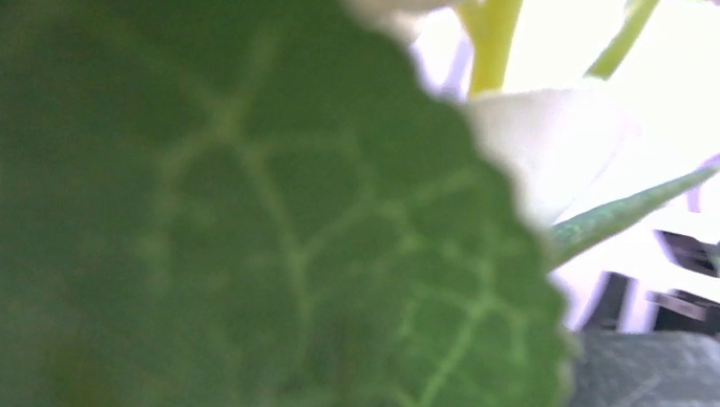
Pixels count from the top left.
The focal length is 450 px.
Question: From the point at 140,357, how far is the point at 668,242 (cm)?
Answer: About 38.4 cm

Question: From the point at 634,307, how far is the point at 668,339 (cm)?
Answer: About 37.9 cm

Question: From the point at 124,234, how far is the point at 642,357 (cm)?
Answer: About 4.3 cm

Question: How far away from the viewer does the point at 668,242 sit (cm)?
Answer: About 32.7 cm

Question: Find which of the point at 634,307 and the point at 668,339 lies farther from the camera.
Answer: The point at 634,307

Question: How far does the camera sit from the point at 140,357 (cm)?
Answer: About 3.4 cm

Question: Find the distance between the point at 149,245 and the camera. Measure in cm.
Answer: About 4.1 cm

